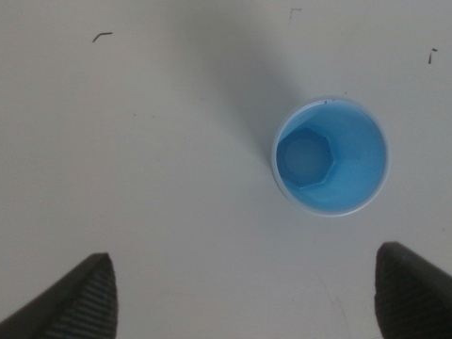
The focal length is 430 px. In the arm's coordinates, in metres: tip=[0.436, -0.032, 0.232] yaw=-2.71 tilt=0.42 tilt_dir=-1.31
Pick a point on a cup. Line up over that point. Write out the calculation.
Cup: pixel (330, 161)
Going straight down, the gripper lands at: (225, 218)
Gap right in the image ≈ 0.080 m
Gap up in the image ≈ 0.039 m
Image right, in the arm's axes = (cos(yaw), sin(yaw)) = (cos(-2.71), sin(-2.71)) = (-0.908, -0.418)
Image up, in the arm's axes = (-sin(yaw), cos(yaw)) = (0.418, -0.908)
Move = gap right · image right + gap up · image up = 0.080 · (-0.908, -0.418) + 0.039 · (0.418, -0.908) = (-0.056, -0.069) m
Target = tip + move = (0.436, -0.032) + (-0.056, -0.069) = (0.380, -0.101) m
Length of the move = √((-0.056)² + (-0.069)²) = 0.089 m
Lined up before the move (within 0.02 m)? 0.089 ≥ 0.02, so no
